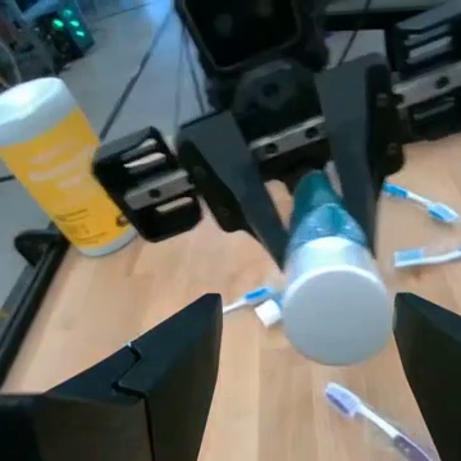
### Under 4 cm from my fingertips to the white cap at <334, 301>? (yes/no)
yes

